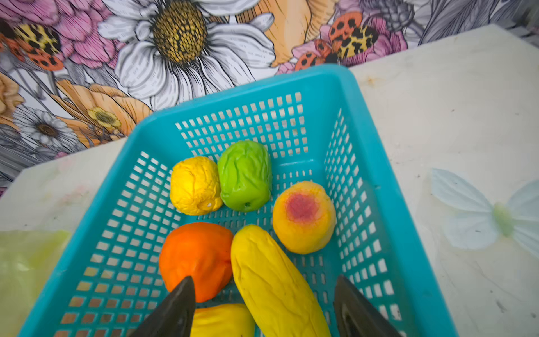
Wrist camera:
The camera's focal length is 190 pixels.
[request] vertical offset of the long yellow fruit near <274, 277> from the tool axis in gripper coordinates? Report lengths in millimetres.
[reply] 56 down
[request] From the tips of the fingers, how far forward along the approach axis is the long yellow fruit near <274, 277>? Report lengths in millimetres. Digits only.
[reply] 47
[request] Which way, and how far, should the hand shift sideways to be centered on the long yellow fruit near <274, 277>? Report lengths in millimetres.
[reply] 10 right
